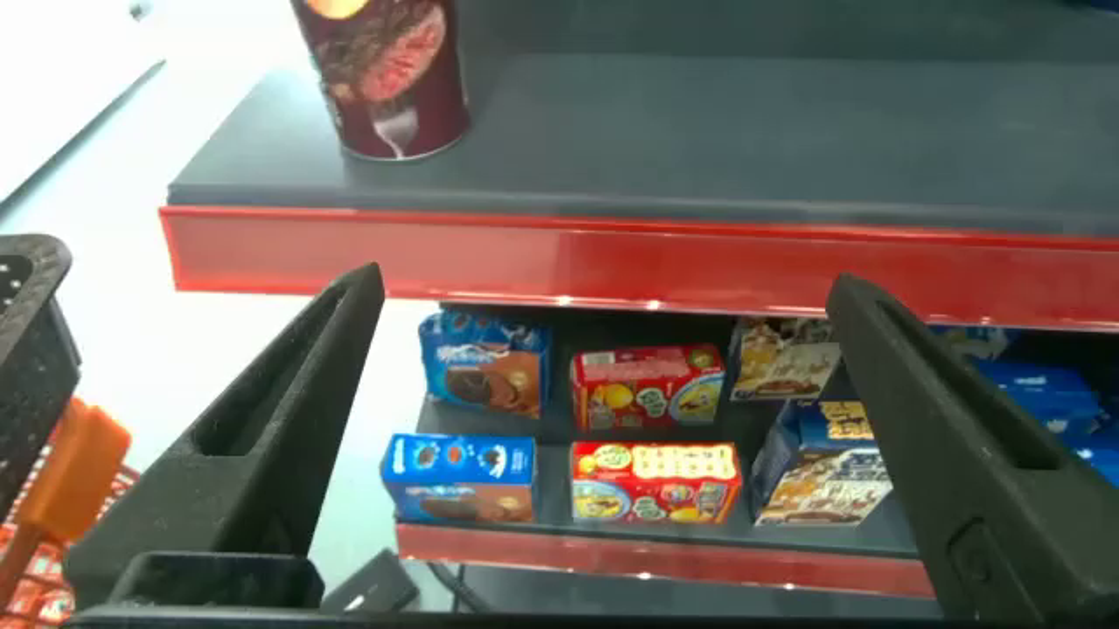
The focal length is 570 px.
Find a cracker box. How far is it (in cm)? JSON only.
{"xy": [639, 481], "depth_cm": 49.9}
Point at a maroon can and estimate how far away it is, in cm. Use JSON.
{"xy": [382, 42], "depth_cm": 22.2}
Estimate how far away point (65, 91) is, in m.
2.04
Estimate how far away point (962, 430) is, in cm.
8.5
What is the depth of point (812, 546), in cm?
53.2
